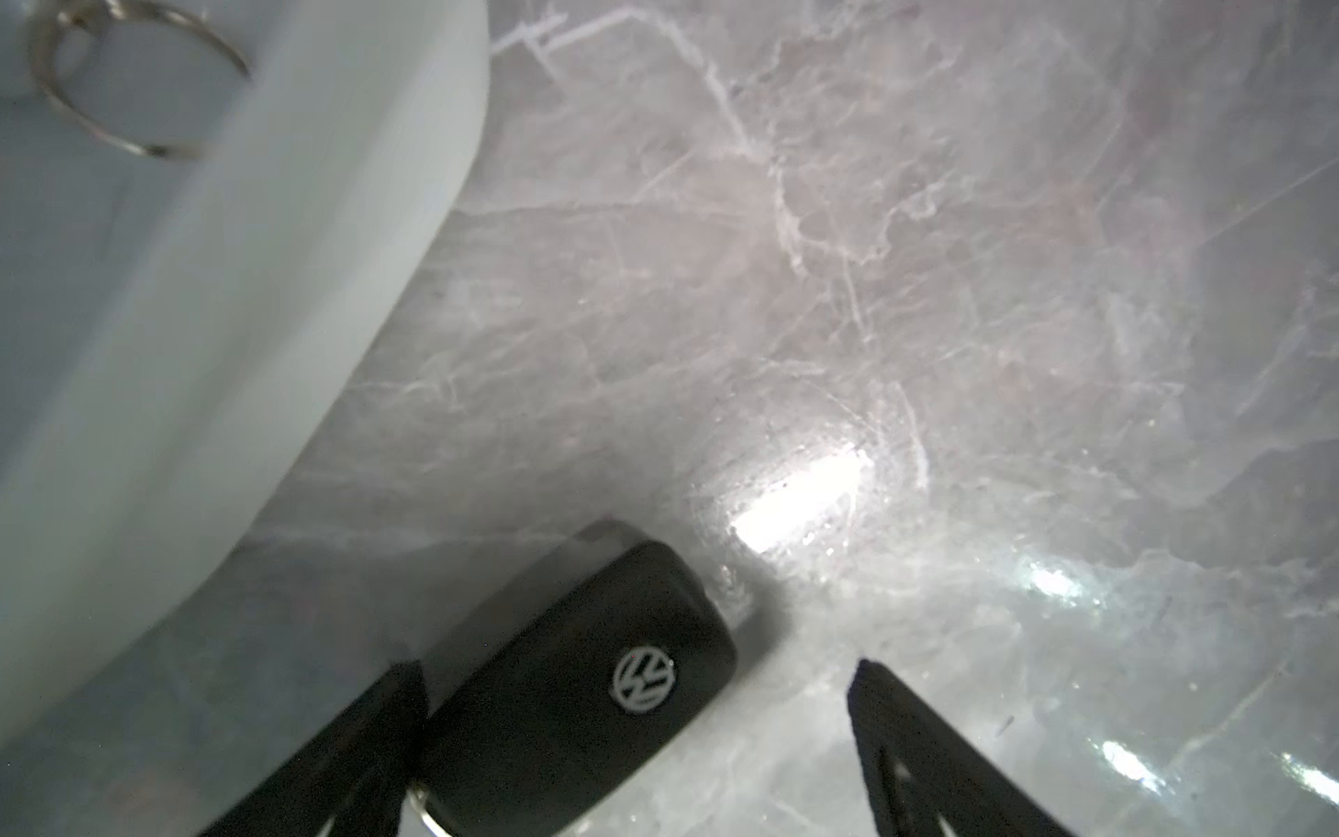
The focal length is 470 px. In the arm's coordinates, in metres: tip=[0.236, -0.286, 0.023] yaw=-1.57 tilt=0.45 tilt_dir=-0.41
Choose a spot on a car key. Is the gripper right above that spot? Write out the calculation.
Car key: at (579, 695)
Where the gripper would land: (648, 685)
Gap right in the picture ≈ -0.014 m
Gap up in the picture ≈ 0.003 m
Picture right, in the arm's axes = (cos(yaw), sin(yaw)) = (cos(-1.57), sin(-1.57)) = (0.001, -1.000)
Picture up, in the arm's axes = (-sin(yaw), cos(yaw)) = (1.000, 0.001)
Move = gap right × picture right + gap up × picture up = -0.014 × (0.001, -1.000) + 0.003 × (1.000, 0.001) = (0.003, 0.014) m
Goal = tip + move = (0.236, -0.286) + (0.003, 0.014) = (0.239, -0.272) m
Distance to move = √(0.003² + 0.014²) = 0.014 m
Lined up (within 0.02 m)? 0.014 < 0.02, so yes
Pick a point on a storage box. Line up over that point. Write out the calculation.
Storage box: at (253, 290)
Where the gripper would land: (648, 685)
Gap right in the picture ≈ -0.071 m
Gap up in the picture ≈ 0.074 m
Picture right, in the arm's axes = (cos(yaw), sin(yaw)) = (cos(-1.57), sin(-1.57)) = (0.001, -1.000)
Picture up, in the arm's axes = (-sin(yaw), cos(yaw)) = (1.000, 0.001)
Move = gap right × picture right + gap up × picture up = -0.071 × (0.001, -1.000) + 0.074 × (1.000, 0.001) = (0.074, 0.071) m
Goal = tip + move = (0.236, -0.286) + (0.074, 0.071) = (0.310, -0.215) m
Distance to move = √(0.074² + 0.071²) = 0.103 m
Lined up to begin with (within 0.02 m)? 0.103 ≥ 0.02, so no
